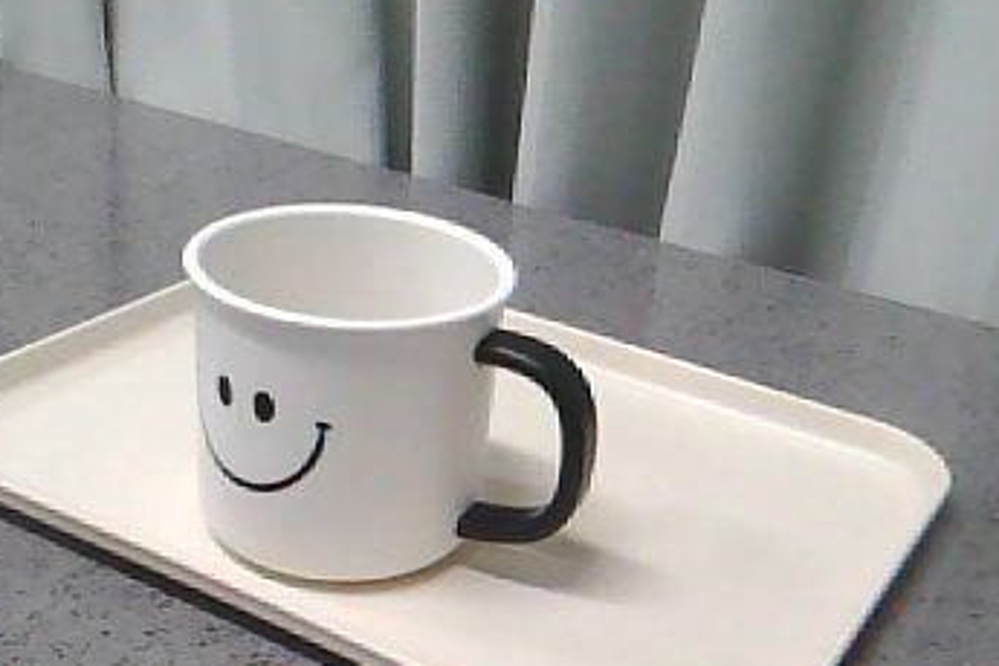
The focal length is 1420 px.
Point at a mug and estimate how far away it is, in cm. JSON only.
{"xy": [354, 343], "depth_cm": 36.7}
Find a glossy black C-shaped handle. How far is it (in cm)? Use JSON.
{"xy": [513, 351], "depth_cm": 38.8}
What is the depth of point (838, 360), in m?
0.596
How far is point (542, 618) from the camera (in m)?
0.408
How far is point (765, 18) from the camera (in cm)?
64.5
